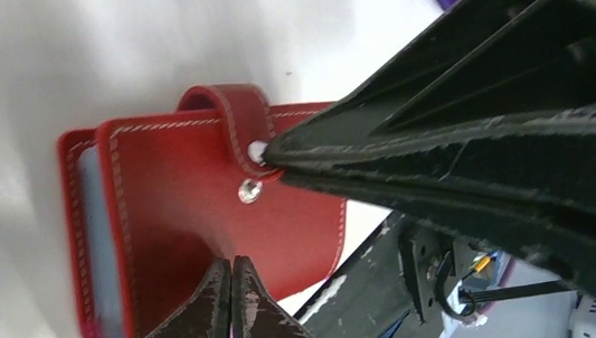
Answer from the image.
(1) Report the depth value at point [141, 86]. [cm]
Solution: 15.1 centimetres.
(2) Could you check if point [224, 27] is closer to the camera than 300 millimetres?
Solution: Yes.
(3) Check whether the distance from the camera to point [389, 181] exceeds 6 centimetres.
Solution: Yes.
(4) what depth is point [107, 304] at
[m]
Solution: 0.132 metres.
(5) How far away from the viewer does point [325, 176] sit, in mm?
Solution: 133 millimetres.
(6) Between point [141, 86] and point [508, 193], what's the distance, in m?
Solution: 0.108 metres.
